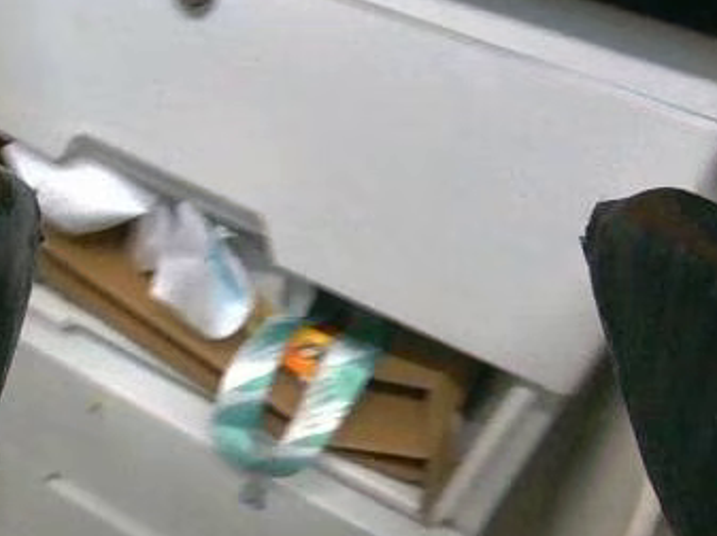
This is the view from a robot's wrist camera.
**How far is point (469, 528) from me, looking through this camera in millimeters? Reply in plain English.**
513 millimetres from the camera.

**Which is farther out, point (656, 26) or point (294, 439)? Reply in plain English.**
Point (294, 439) is the more distant one.

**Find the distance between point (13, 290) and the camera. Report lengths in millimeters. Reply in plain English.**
Somewhere near 89 millimetres.

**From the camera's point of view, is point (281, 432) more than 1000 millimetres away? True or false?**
false

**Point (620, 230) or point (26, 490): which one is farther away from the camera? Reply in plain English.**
Point (26, 490) sits farther back.

